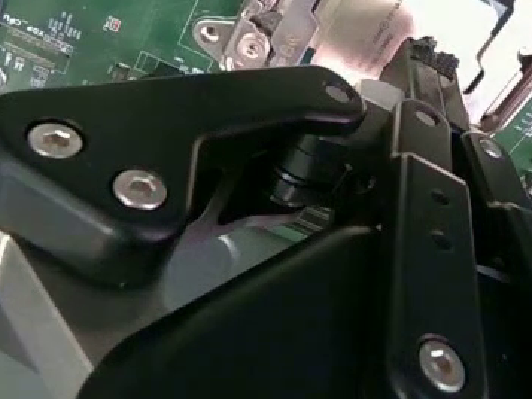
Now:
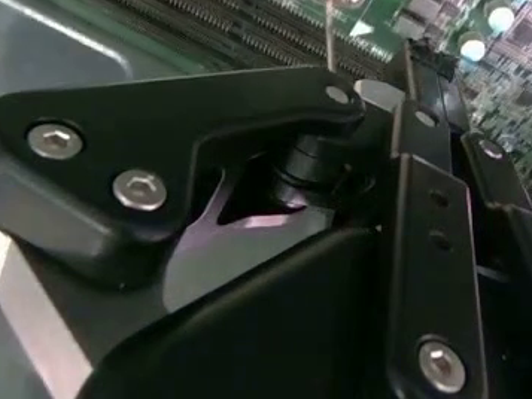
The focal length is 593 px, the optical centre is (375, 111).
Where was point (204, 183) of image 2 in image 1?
on the gripper
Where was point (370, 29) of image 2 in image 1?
hidden
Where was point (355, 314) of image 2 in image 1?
on the gripper
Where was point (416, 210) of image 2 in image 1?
on the gripper
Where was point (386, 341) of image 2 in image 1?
on the gripper
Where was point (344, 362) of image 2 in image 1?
on the gripper
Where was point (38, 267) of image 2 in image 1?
on the gripper
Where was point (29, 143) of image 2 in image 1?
on the gripper
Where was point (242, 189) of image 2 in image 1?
on the gripper
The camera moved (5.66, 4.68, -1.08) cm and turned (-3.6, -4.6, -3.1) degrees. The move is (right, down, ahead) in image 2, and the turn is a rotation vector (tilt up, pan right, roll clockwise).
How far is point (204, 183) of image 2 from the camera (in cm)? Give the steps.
In image 1: it moves with the camera, so can't triangulate
Depth ≈ 9.7 cm
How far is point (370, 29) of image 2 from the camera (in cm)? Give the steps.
In image 1: hidden, so can't triangulate
Depth ≈ 20.9 cm
